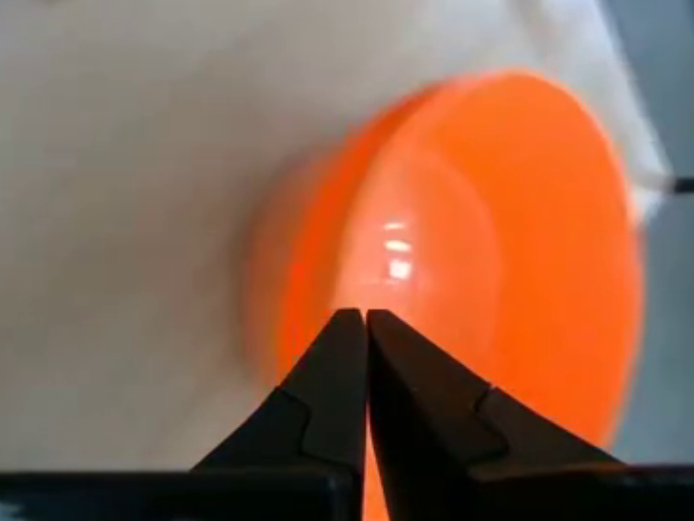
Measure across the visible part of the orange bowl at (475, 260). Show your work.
Physical size ≈ 10.7 cm
Edges: (278, 200), (639, 274)
Size in the image = √((639 − 278)² + (274 − 200)²) = 369 px
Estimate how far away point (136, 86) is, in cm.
15.4
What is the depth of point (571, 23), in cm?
23.5
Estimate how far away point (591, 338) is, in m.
0.185
